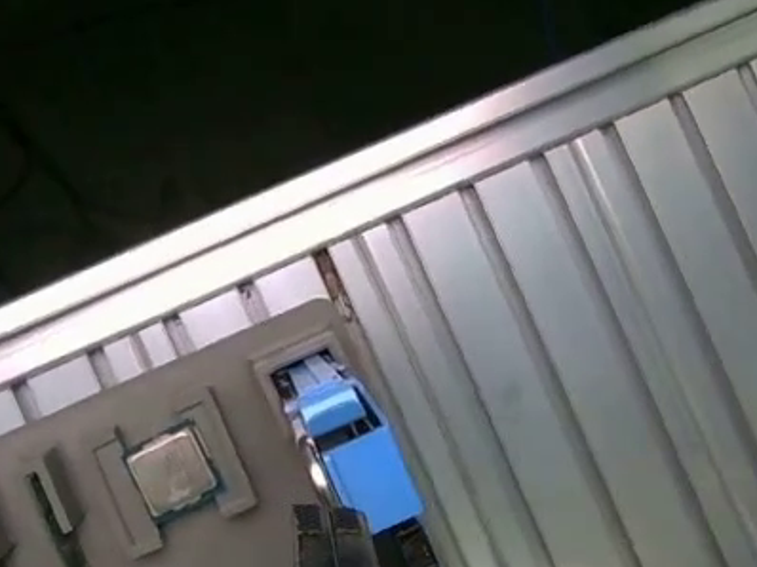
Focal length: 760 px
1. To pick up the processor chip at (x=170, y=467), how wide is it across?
3.3 centimeters
